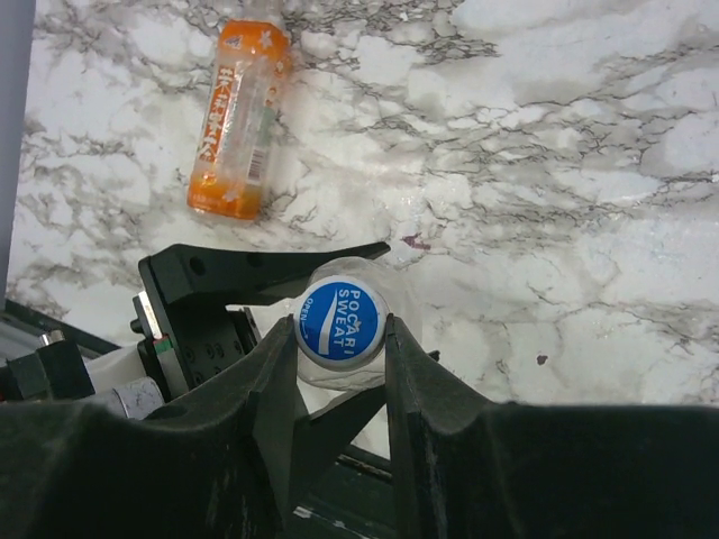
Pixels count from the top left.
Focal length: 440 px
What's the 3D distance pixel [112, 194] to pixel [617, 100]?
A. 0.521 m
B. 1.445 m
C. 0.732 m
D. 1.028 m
A. 0.521 m
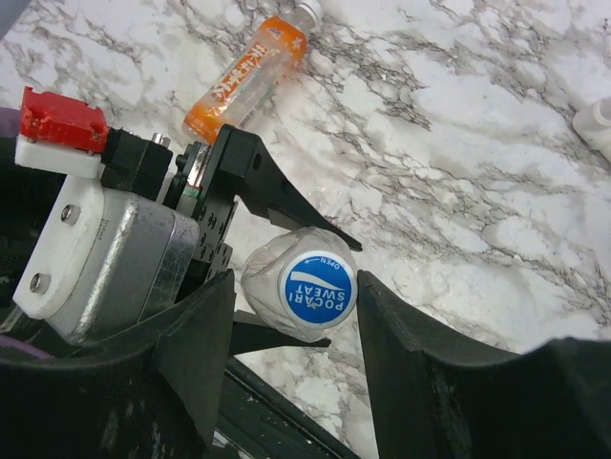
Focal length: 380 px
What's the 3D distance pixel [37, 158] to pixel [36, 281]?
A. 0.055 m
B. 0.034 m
B. 0.034 m
